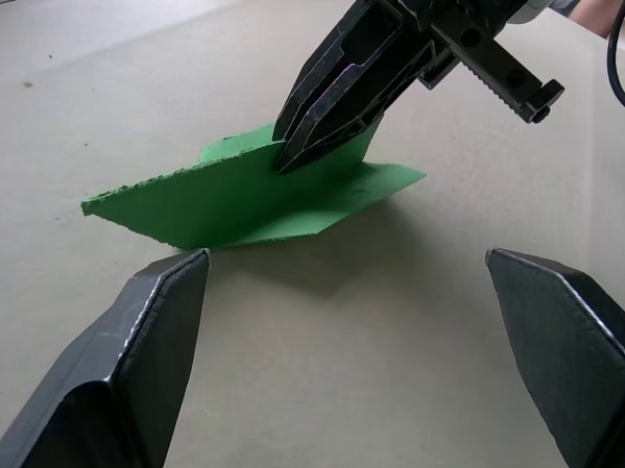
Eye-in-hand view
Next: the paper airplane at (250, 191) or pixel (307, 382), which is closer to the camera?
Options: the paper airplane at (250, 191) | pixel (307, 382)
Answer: pixel (307, 382)
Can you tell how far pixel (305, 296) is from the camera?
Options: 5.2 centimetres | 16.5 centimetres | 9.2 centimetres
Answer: 16.5 centimetres
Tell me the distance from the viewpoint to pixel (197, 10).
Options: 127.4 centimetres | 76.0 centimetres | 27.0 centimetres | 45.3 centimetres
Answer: 27.0 centimetres
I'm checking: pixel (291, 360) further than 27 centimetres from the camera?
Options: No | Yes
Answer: No
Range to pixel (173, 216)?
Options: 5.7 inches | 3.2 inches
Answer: 5.7 inches
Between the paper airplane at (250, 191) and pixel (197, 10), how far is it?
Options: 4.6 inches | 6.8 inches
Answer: 6.8 inches
